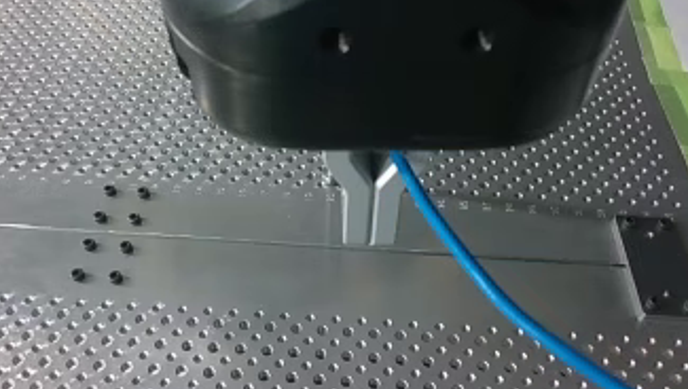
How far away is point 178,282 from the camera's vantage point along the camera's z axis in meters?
0.51

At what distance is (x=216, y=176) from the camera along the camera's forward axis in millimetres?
588

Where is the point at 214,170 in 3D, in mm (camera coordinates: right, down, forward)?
(-120, -23, 593)

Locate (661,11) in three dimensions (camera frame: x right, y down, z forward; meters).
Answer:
(0.380, -0.220, 0.791)

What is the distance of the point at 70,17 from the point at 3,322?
399 mm

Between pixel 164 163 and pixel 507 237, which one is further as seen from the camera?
pixel 164 163

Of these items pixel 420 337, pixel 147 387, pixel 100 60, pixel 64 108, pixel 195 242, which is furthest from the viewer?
pixel 100 60

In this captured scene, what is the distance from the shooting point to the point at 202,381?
45.7 centimetres

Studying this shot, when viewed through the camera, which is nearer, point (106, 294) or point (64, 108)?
point (106, 294)

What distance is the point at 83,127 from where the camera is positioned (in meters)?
0.62

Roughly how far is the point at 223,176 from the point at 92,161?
0.12 m

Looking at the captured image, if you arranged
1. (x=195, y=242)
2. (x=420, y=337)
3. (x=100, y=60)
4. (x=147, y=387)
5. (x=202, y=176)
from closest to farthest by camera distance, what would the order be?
1. (x=147, y=387)
2. (x=420, y=337)
3. (x=195, y=242)
4. (x=202, y=176)
5. (x=100, y=60)

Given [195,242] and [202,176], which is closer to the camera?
[195,242]

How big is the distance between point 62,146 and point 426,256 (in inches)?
14.00

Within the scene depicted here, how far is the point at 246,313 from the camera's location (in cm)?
49.6

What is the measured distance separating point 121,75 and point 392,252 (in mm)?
353

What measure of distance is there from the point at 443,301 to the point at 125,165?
0.31m

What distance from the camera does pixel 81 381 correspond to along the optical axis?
1.490 ft

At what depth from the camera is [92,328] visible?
1.576ft

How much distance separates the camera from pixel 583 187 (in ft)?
1.96

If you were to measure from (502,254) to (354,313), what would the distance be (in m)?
0.14

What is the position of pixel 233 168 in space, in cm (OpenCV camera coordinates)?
(-10.3, -2.5, 59.5)

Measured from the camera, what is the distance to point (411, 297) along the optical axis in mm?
513
